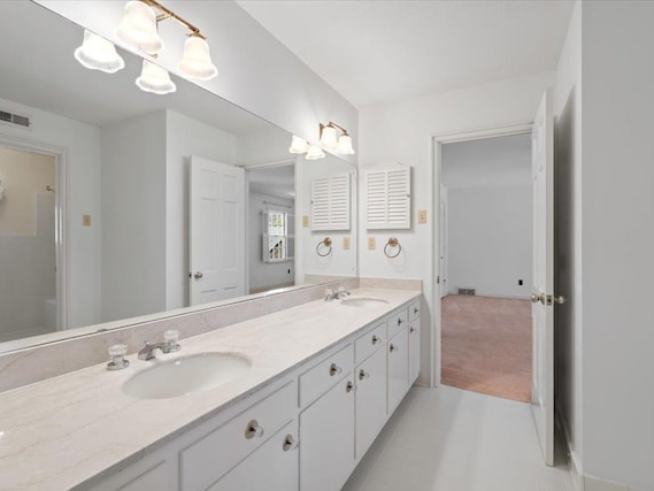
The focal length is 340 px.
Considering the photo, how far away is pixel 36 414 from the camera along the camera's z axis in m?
0.80

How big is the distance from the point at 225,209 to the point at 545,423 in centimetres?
208

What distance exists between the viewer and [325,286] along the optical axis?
2676mm

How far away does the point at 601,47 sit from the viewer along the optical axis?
1.59m

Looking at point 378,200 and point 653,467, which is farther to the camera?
point 378,200

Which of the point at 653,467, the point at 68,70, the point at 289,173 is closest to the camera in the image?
the point at 68,70

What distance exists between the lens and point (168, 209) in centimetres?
144

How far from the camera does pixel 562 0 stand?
176 cm

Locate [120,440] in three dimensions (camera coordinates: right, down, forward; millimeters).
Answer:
(-424, 400, 694)

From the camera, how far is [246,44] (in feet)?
6.07

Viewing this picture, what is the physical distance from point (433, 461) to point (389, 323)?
0.77 meters

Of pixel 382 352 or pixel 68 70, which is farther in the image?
pixel 382 352

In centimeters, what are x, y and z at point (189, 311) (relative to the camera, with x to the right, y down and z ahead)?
(-61, 29, 151)

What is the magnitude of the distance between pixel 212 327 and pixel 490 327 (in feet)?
14.5

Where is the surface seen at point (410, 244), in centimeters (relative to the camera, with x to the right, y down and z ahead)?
(70, -1, 290)

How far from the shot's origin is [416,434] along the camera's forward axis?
7.13ft

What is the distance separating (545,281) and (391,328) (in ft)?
2.91

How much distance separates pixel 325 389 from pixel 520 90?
2534 mm

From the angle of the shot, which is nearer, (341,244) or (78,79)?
(78,79)

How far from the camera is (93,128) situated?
1158 millimetres

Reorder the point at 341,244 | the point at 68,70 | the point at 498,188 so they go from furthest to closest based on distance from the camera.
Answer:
the point at 498,188, the point at 341,244, the point at 68,70

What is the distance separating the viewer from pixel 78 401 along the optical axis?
0.87 metres

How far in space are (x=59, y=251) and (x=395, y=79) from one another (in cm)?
240
